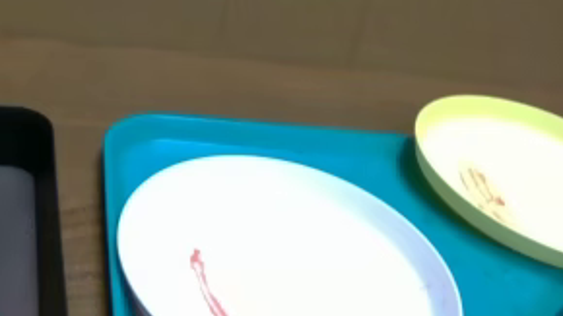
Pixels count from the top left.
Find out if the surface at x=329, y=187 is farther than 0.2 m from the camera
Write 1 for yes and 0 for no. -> 1
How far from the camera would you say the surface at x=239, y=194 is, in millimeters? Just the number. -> 414
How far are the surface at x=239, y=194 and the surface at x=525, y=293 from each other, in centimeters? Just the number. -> 18.1
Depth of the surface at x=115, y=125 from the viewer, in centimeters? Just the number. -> 43.1
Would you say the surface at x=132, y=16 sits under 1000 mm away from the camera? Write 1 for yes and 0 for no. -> 1
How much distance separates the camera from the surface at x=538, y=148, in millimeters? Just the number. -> 566
